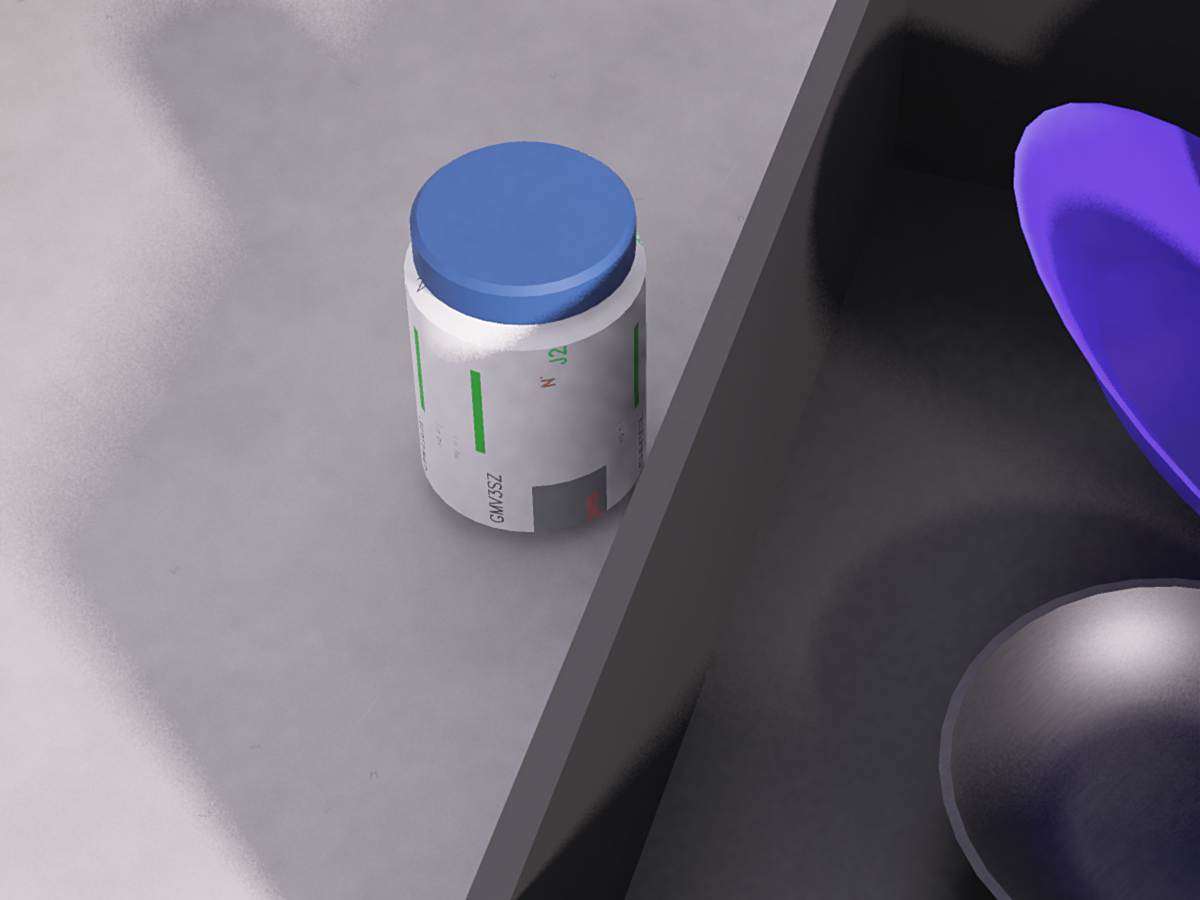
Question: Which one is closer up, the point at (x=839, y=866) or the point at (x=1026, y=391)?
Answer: the point at (x=839, y=866)

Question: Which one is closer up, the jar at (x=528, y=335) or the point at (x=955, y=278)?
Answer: the jar at (x=528, y=335)

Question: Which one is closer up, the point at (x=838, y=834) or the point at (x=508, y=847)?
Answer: the point at (x=508, y=847)

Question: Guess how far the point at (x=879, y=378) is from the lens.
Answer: 82.8 centimetres

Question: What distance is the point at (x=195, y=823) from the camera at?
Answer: 72.4 centimetres

